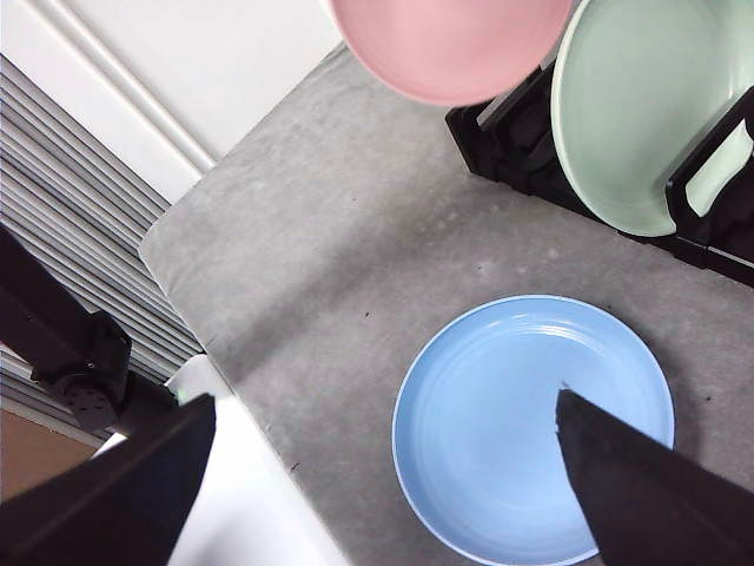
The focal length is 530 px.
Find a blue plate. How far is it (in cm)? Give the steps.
Position in the image: (530, 426)
Edge pixels: (444, 542), (607, 313)
Size in the image = sqrt((607 - 444)**2 + (542 - 313)**2) = 281 px
Real size ~ 19.6 cm
Depth = focal length * real size / size in the image = 530 * 19.6 / 281 = 37.0 cm
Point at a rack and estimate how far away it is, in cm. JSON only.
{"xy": [507, 131], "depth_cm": 50.8}
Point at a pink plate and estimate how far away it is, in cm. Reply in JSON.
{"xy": [454, 40], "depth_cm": 38.5}
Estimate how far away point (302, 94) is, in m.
0.88
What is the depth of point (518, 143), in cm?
52.1
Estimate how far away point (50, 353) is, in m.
0.46
